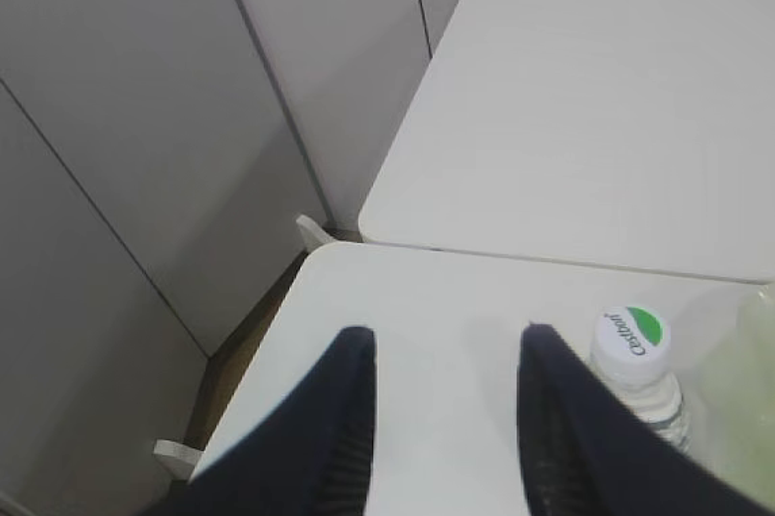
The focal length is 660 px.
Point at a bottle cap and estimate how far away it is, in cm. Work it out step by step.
Pixel: (632, 335)
Edges: (626, 384), (636, 306)
Apparent size = sqrt((636 - 626)^2 + (384 - 306)^2) = 79 px
Physical size ≈ 3.3 cm
Depth = focal length * physical size / apparent size = 660 * 3.3 / 79 = 27.6 cm
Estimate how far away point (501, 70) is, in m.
0.748
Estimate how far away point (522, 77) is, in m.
0.730
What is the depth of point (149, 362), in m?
1.133
